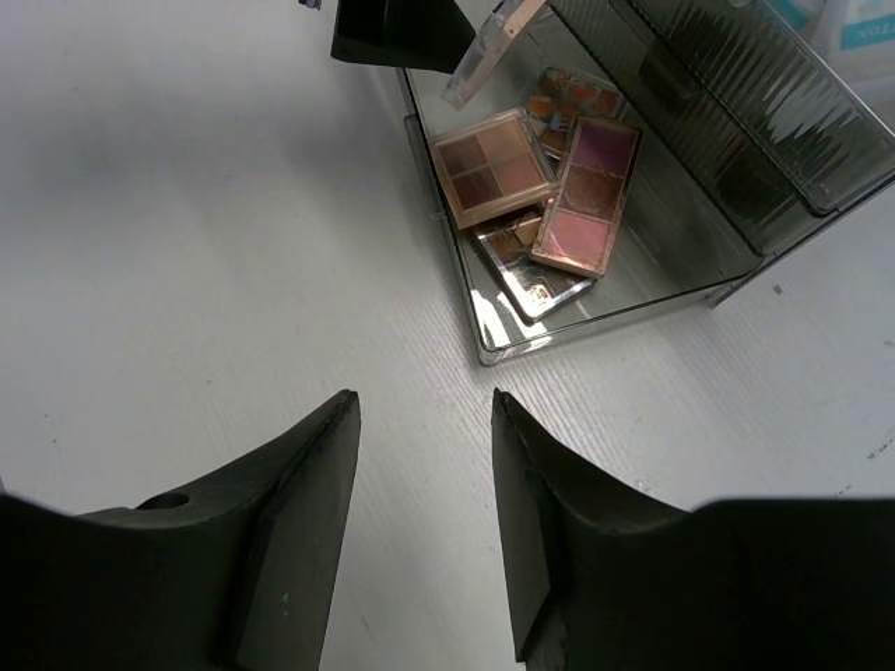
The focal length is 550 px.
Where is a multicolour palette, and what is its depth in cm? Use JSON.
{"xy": [582, 222], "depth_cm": 33.8}
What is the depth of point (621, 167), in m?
0.345
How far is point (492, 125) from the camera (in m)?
0.355
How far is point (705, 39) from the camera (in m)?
0.249
